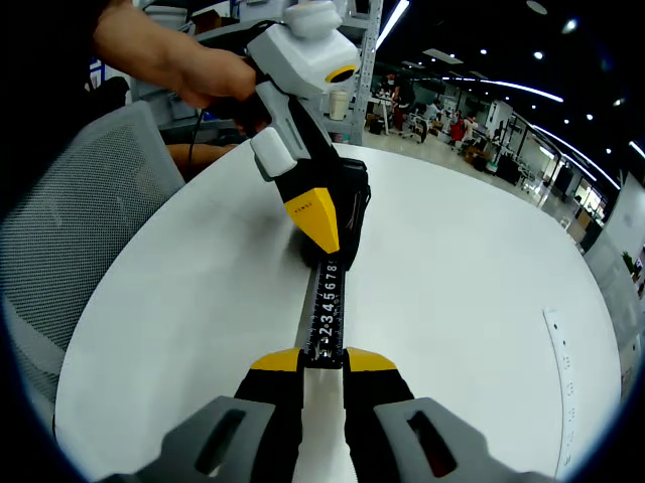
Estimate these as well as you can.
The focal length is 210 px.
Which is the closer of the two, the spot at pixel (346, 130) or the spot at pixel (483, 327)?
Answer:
spot at pixel (483, 327)
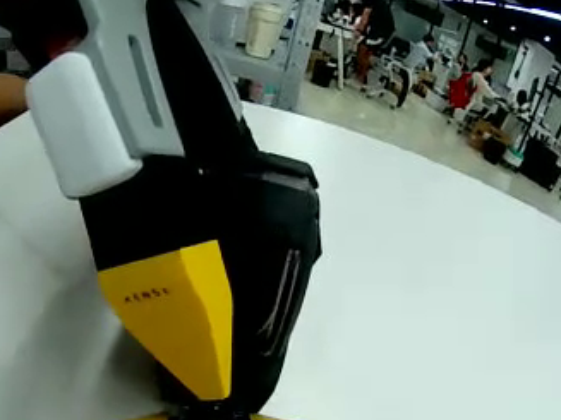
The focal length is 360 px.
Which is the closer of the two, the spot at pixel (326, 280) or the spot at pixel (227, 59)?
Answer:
spot at pixel (326, 280)
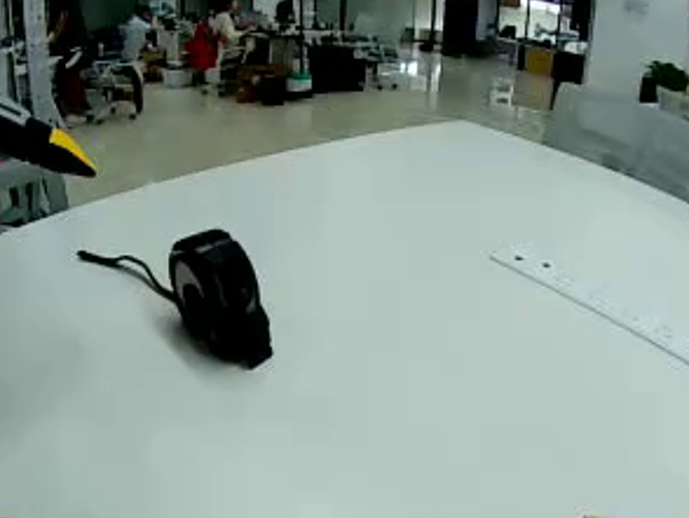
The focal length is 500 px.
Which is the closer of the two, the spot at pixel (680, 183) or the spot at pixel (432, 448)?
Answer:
spot at pixel (432, 448)
